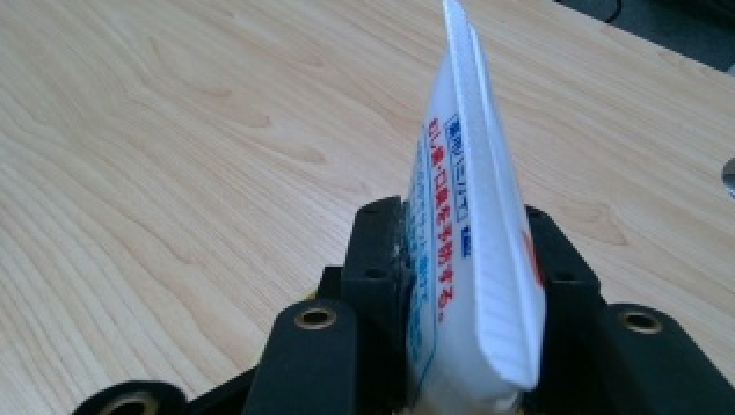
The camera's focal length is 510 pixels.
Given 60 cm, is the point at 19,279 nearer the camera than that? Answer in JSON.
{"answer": true}
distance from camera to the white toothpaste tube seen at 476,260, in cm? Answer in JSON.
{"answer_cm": 7}
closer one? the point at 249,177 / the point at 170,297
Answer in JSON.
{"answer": "point at 170,297"}
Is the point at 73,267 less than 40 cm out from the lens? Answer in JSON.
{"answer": true}
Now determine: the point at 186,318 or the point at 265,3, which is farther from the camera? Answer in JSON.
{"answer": "point at 265,3"}
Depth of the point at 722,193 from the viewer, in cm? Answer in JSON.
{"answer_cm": 27}
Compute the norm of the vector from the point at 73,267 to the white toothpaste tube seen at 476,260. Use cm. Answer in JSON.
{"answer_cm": 26}
